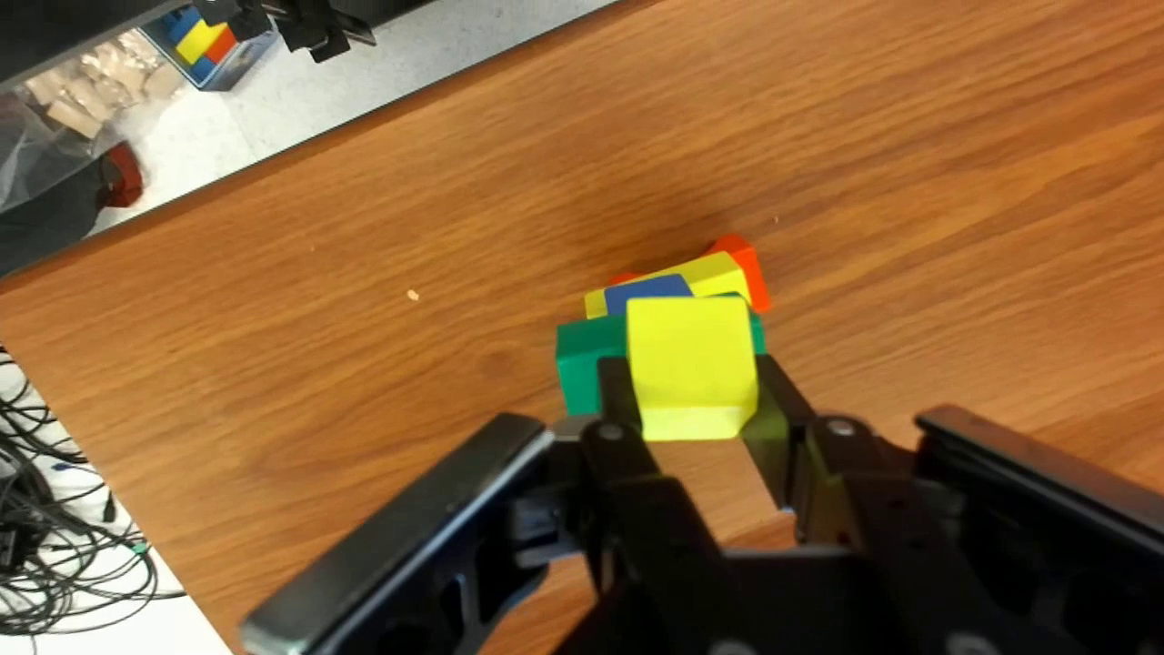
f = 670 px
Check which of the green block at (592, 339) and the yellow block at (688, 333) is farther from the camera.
the green block
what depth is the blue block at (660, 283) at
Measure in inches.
9 in
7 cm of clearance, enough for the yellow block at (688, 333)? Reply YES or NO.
YES
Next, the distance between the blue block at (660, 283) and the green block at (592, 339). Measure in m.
0.05 m
